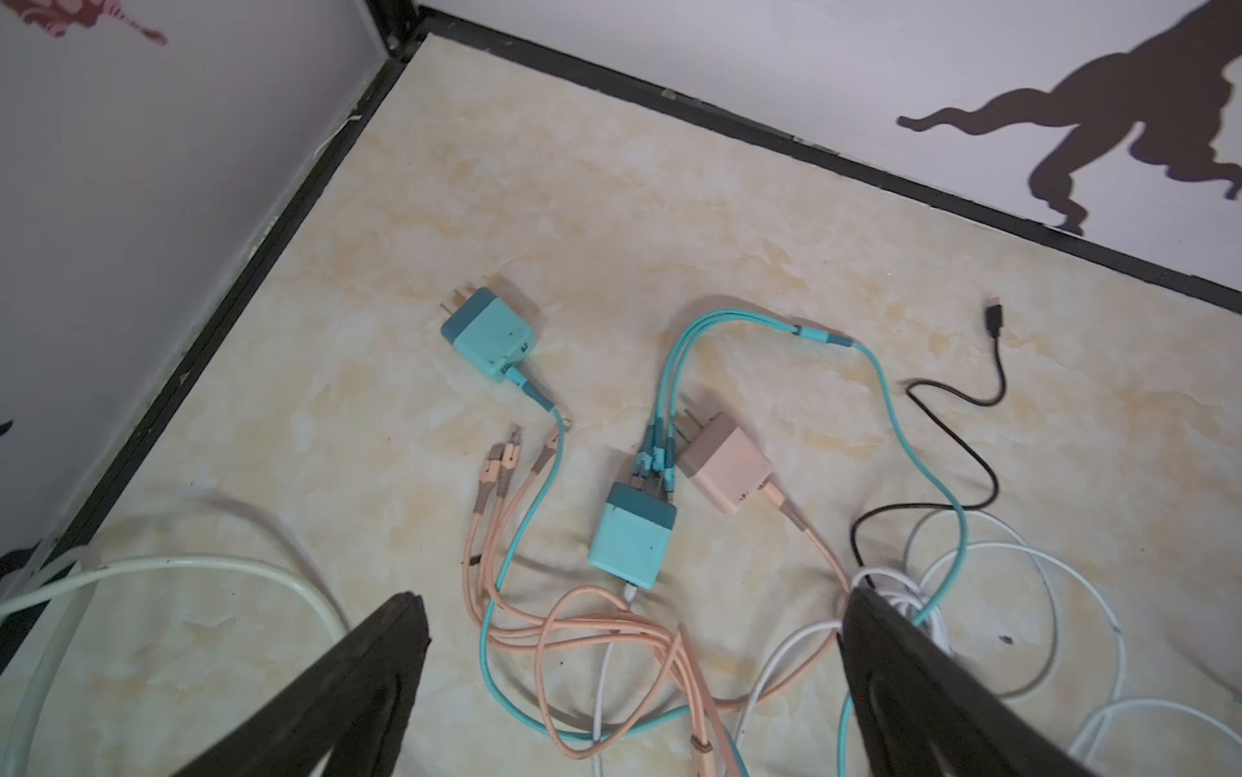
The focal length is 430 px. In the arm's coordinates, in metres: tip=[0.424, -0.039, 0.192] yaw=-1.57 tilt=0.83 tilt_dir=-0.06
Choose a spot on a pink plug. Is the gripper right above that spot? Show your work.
Pink plug: pixel (726, 460)
Spot straight below the gripper: (606, 574)
Offset right in the picture: about 0.073 m
Offset up in the picture: about 0.058 m
Picture right, in the arm's axes = (cos(yaw), sin(yaw)) = (cos(-1.57), sin(-1.57)) = (0.001, -1.000)
Picture up, in the arm's axes = (-sin(yaw), cos(yaw)) = (1.000, 0.001)
Move = offset right * picture right + offset up * picture up = 0.073 * (0.001, -1.000) + 0.058 * (1.000, 0.001) = (0.058, -0.073) m
Goal = tip + move = (0.424, -0.039) + (0.058, -0.073) = (0.482, -0.112) m
Length of the move = sqrt(0.058^2 + (-0.073)^2) = 0.093 m
Lined up (within 0.02 m)? 0.093 >= 0.02, so no
